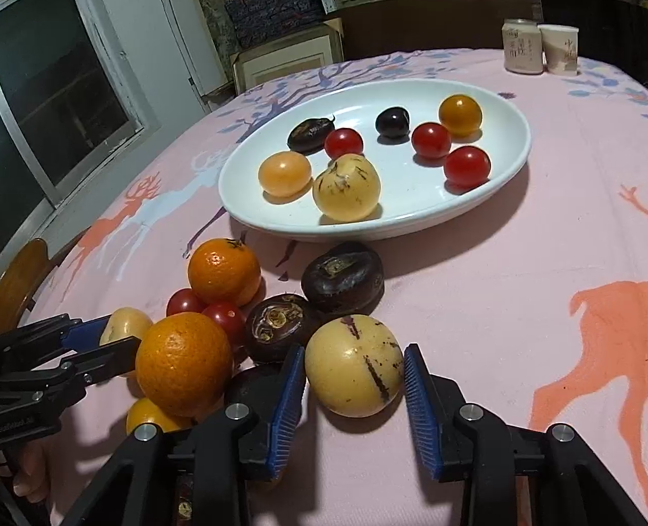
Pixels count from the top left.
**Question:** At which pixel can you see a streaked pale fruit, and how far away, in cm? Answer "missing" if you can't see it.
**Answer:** (354,366), 10.7 cm

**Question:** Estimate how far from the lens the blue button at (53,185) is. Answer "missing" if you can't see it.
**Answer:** missing

